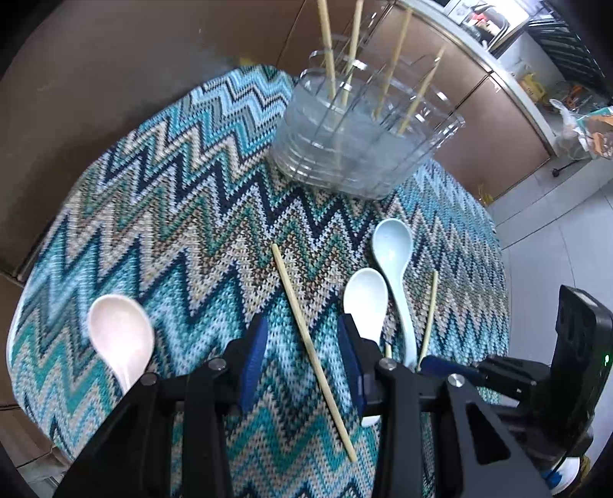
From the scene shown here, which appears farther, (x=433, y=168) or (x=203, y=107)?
(x=433, y=168)

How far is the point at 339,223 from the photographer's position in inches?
8.75

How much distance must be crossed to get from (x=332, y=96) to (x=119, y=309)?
197 mm

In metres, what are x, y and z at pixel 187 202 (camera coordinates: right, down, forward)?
(-0.096, -0.046, 0.174)

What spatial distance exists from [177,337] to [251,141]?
0.663 feet

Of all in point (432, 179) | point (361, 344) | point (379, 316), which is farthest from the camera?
point (432, 179)

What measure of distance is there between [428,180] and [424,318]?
0.761ft

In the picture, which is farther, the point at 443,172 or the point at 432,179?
the point at 443,172

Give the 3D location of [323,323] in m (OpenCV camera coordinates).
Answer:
(0.016, 0.051, 0.178)

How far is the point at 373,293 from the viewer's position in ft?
0.624

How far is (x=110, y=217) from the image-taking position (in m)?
0.143

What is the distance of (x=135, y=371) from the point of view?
11.0 cm

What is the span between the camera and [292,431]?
13.6cm

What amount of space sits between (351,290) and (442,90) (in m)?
0.970

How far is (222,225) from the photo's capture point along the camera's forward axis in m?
0.179

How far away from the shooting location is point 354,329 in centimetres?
10.6

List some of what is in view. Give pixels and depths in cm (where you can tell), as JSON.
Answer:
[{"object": "white spoon", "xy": [366, 299], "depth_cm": 18.7}, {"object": "cream spoon", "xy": [119, 337], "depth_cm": 10.9}, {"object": "clear holder", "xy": [356, 153]}, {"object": "pale blue spoon", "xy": [393, 249], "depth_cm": 21.7}, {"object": "loose chopstick", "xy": [307, 345], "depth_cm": 16.4}]

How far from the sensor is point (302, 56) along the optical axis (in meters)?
0.409
